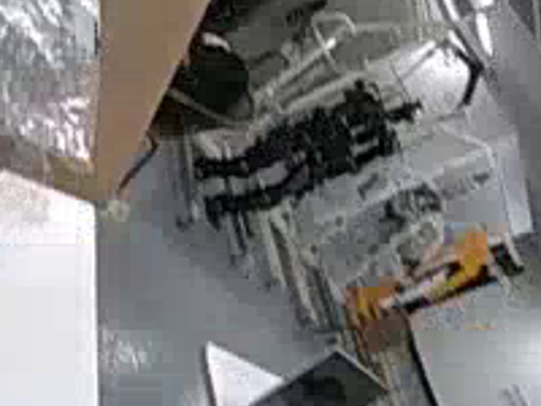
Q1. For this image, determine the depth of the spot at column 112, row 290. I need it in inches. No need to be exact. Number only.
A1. 88

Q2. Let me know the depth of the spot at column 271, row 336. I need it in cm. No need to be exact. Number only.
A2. 371

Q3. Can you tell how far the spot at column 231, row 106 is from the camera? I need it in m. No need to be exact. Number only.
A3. 2.18

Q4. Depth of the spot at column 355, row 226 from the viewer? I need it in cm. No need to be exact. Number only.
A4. 526

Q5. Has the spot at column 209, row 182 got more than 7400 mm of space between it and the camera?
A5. no

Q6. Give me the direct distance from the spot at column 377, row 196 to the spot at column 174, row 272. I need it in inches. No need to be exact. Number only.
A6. 110

